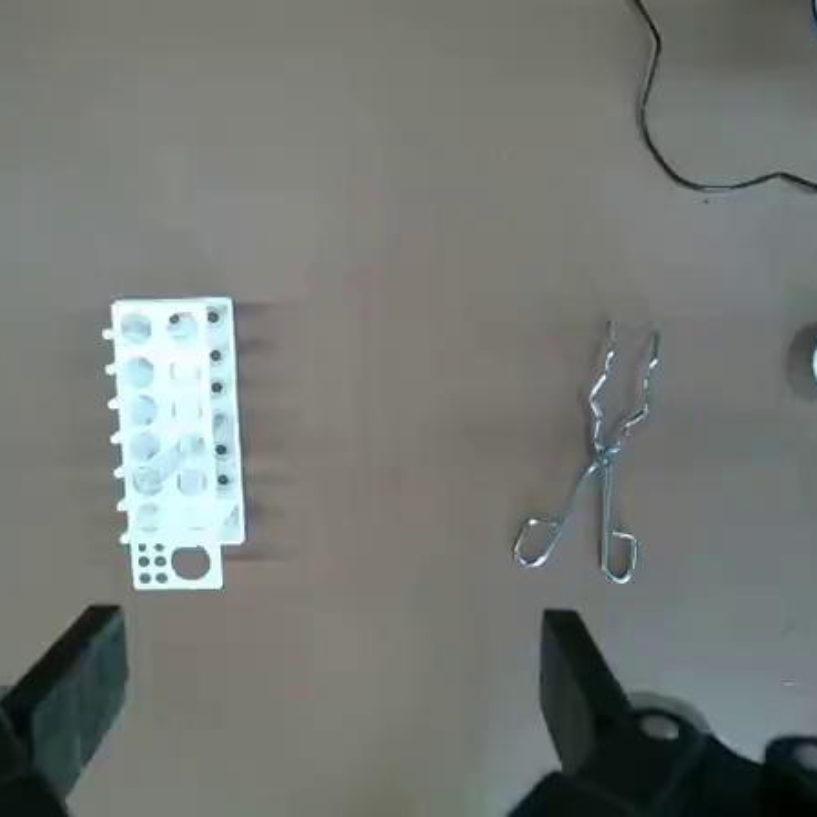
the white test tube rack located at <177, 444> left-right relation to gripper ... left
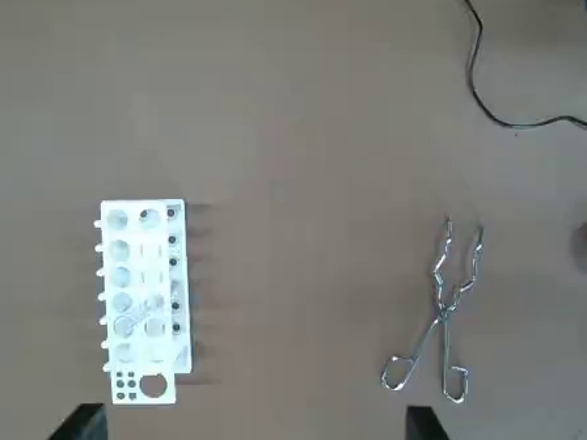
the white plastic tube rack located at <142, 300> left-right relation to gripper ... left
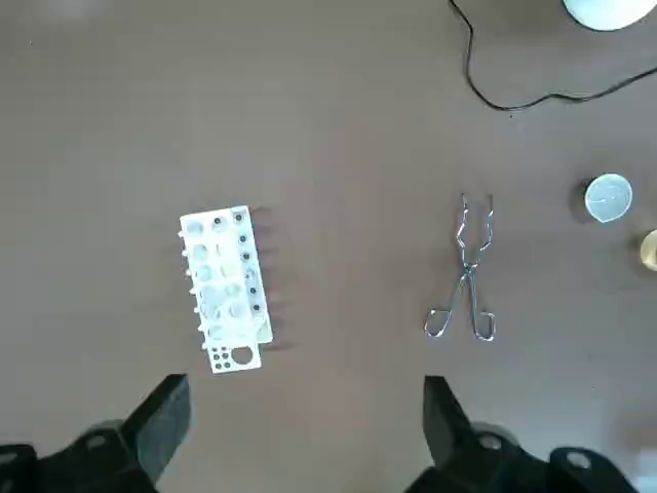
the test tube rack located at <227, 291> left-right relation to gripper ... left
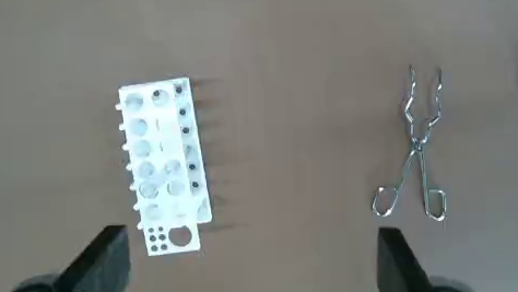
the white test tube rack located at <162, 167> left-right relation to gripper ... left
